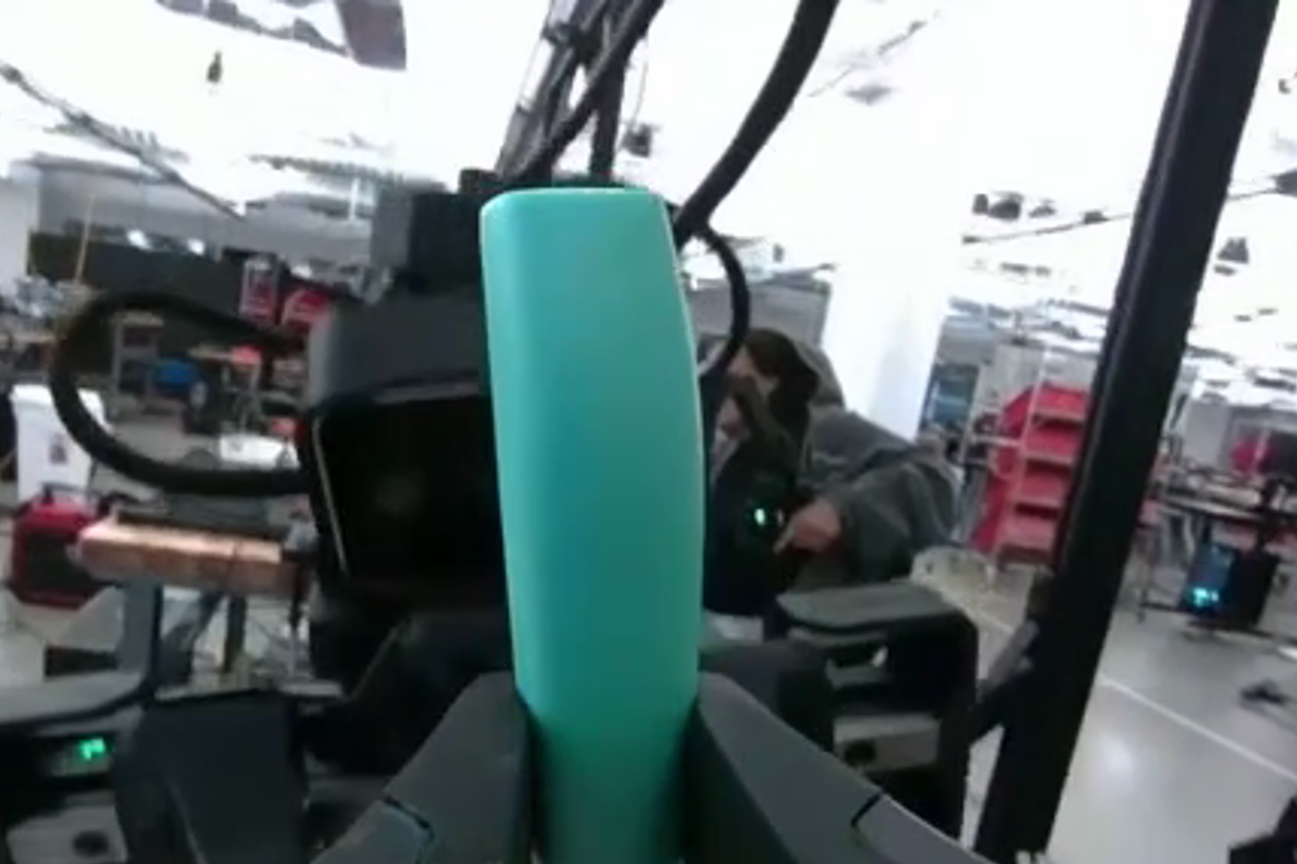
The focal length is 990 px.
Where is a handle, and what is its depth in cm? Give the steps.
Location: (592, 577)
Opposite edges: (513, 645), (697, 631)
Apparent size = √((697 − 513)² + (645 − 631)²) = 185 px
Real size ≈ 1.7 cm
Distance from the camera = focal length × real size ÷ apparent size = 990 × 1.7 ÷ 185 = 9.1 cm
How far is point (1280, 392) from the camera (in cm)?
485.8
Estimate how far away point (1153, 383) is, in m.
0.58
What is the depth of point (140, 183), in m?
4.83
